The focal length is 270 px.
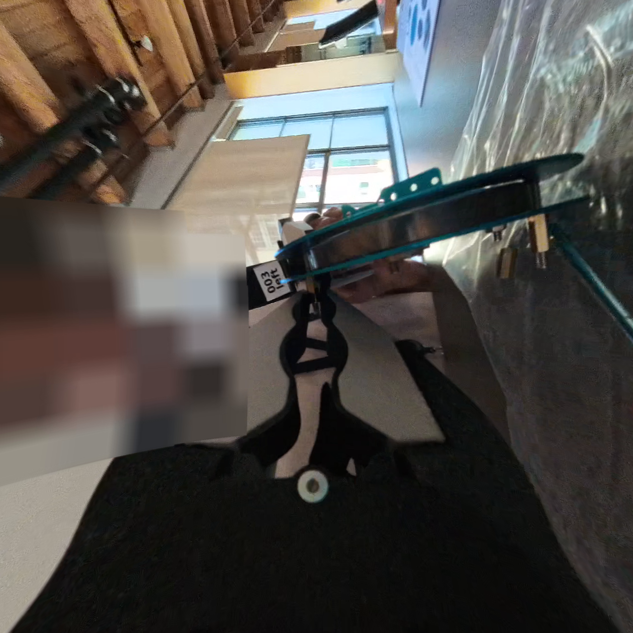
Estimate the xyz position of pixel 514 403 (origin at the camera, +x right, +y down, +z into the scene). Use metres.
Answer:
(0.098, 0.043, 0.131)

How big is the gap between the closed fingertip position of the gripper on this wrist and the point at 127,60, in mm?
4278

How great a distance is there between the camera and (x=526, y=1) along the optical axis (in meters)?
0.127

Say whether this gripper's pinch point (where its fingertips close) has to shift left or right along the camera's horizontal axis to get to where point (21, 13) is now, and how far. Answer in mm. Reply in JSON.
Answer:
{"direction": "left", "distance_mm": 2370}

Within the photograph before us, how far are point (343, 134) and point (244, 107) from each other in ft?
5.740

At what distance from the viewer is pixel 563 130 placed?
0.103 m

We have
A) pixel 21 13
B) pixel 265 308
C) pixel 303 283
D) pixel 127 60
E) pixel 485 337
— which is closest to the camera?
pixel 485 337

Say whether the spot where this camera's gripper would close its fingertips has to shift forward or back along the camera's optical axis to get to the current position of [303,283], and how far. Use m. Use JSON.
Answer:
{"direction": "forward", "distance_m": 0.069}

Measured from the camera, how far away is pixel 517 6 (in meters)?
0.134

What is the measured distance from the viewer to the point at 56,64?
240.1cm

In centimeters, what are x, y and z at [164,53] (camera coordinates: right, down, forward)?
(-208.9, -360.3, 363.9)

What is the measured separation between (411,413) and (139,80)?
4.386 m

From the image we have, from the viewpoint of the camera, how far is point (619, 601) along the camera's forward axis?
79 mm

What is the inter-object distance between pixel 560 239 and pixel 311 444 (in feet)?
0.822

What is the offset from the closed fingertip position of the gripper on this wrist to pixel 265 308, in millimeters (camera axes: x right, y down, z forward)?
(-66, 4, 195)

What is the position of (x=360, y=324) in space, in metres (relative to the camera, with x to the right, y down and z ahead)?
(0.017, 0.003, 0.103)

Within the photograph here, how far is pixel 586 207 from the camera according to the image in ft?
0.303

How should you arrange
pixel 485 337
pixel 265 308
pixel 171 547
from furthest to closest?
1. pixel 265 308
2. pixel 485 337
3. pixel 171 547

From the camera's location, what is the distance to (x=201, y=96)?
14.527 feet

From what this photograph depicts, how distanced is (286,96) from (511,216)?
5389 millimetres

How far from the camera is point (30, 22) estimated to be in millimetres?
2190

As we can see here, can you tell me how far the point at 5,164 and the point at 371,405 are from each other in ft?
9.333

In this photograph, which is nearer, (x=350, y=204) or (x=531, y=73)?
(x=531, y=73)

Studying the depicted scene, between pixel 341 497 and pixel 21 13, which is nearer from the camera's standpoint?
pixel 341 497

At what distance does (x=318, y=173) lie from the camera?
3464 mm

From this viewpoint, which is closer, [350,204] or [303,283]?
[303,283]

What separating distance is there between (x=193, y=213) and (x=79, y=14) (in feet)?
6.769
